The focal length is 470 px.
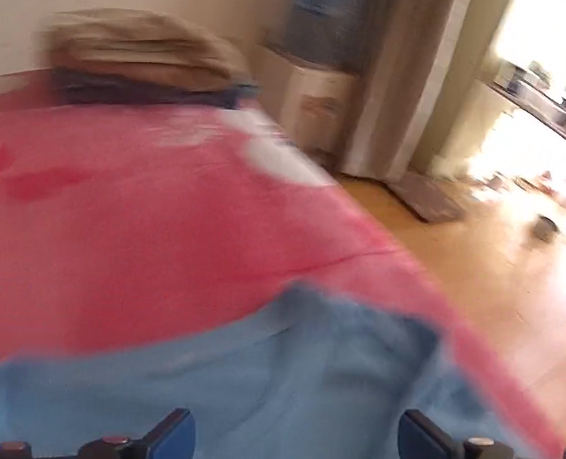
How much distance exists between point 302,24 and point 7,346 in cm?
137.7

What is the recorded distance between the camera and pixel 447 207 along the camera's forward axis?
163.9cm

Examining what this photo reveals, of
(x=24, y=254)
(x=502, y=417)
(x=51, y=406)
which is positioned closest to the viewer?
(x=51, y=406)

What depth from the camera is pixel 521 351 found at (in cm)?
115.6

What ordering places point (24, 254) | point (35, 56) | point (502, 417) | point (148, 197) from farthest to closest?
1. point (35, 56)
2. point (148, 197)
3. point (24, 254)
4. point (502, 417)

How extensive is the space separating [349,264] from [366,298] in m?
0.04

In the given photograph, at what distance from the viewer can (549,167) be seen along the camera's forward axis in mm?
2262

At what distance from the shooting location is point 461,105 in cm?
162.0

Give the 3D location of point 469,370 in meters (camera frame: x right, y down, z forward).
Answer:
(0.137, 0.099, 0.311)

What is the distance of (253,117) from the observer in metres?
0.56

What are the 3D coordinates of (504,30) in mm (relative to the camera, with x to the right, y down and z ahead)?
(778, -754, 1453)

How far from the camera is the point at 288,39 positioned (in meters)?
1.45

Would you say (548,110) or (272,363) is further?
(548,110)

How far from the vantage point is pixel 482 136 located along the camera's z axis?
179.8cm

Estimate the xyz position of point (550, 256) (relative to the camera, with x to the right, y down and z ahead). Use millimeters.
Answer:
(1070, 70, 1666)

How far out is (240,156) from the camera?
1.541 feet

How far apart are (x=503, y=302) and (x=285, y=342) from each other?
4.074 ft

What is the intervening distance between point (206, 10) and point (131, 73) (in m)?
1.02

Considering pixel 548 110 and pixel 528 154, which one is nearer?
pixel 548 110

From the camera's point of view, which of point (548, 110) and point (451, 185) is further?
point (451, 185)

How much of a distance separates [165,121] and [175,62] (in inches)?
2.93

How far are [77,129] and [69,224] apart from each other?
0.542 ft

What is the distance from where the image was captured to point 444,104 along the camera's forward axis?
165.4 cm
